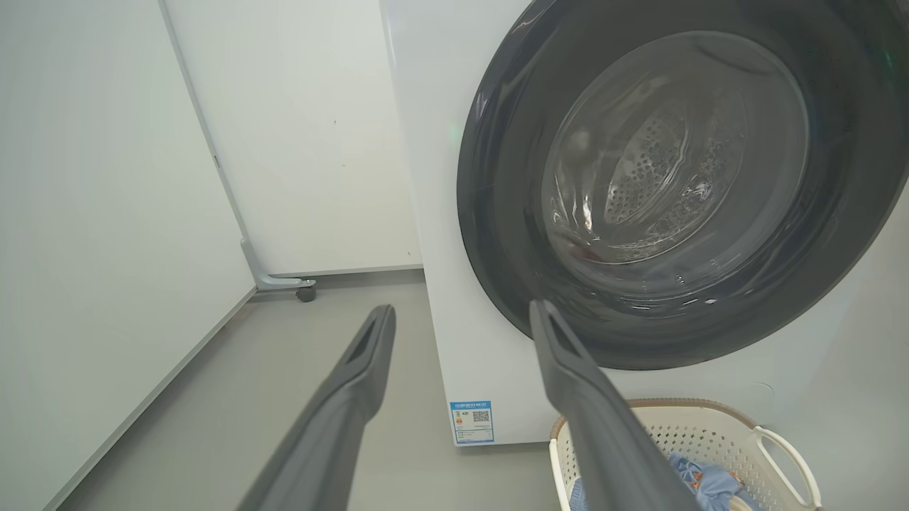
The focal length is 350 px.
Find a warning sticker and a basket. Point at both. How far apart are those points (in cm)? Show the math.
Warning sticker: at (471, 412), depth ≈ 58.9 cm
Basket: at (696, 428), depth ≈ 53.8 cm
Offset across the image ≈ 35.1 cm
Depth offset = 58.9 - 53.8 = 5.1 cm
Straight-line distance = √(offset across the image² + depth offset²) = √(35.1² + 5.1²) = 35.5 cm
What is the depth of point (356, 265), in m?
1.14
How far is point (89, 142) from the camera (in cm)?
63.6
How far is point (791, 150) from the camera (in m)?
0.39
